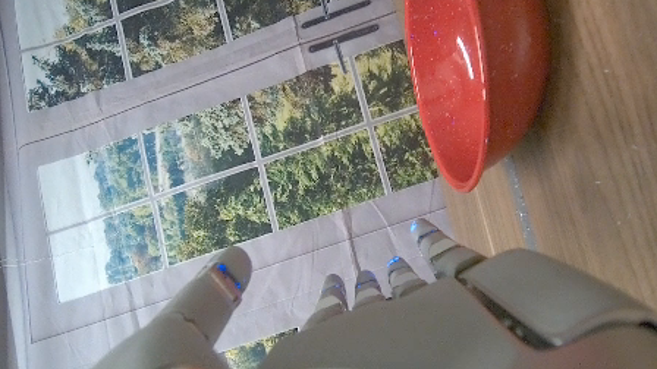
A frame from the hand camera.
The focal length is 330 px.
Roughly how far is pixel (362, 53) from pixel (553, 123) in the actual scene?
Around 43.0 cm.
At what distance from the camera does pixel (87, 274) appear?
Around 58.0 cm.
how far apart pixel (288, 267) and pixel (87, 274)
Around 34.7 cm.
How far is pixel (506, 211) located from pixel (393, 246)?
Around 24.9 cm.
